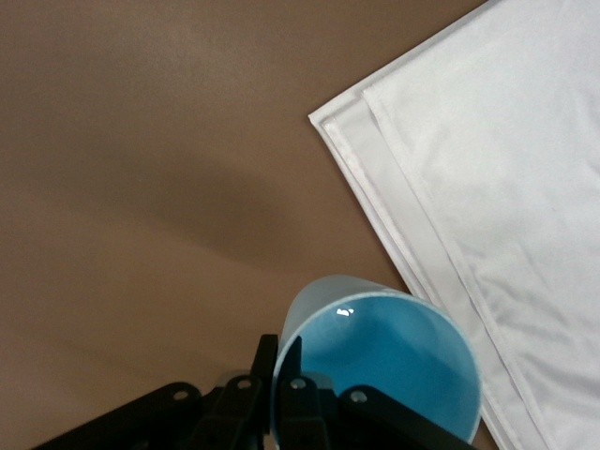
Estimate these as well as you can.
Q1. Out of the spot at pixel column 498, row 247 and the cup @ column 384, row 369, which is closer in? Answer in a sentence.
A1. For the spot at pixel column 498, row 247 versus the cup @ column 384, row 369, closer to the camera is the cup @ column 384, row 369.

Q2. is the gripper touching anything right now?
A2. yes, its black fingers are gripping the rim of a cup.

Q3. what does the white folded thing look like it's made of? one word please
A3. fabric

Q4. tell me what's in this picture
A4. a black gripper holds a cup with a blue inside over a brown surface, next to a folded white cloth.

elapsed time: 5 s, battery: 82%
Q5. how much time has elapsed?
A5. 5 seconds

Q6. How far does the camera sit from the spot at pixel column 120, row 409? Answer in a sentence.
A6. Seen from the camera, the spot at pixel column 120, row 409 lies at a depth of 4.1 in.

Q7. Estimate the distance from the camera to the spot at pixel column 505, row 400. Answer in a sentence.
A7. The distance from the camera to the spot at pixel column 505, row 400 is 13.9 in.

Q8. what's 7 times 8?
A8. it's 56

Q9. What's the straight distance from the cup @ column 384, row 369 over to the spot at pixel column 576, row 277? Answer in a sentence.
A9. The straight-line distance between the cup @ column 384, row 369 and the spot at pixel column 576, row 277 is 10.4 in.

